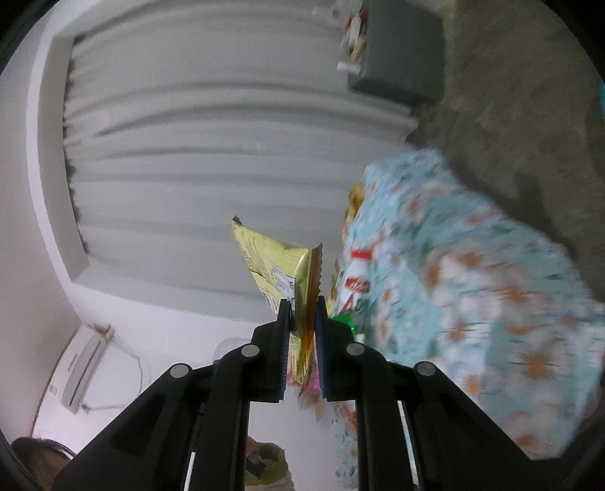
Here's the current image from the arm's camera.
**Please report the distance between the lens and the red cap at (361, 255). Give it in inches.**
16.2in

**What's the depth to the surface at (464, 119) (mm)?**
625mm

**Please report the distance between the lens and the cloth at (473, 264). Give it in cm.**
16.4cm

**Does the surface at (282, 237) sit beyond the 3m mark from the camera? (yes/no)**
no

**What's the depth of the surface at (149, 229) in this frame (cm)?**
121.6cm

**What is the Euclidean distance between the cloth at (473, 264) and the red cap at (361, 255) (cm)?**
25.1cm

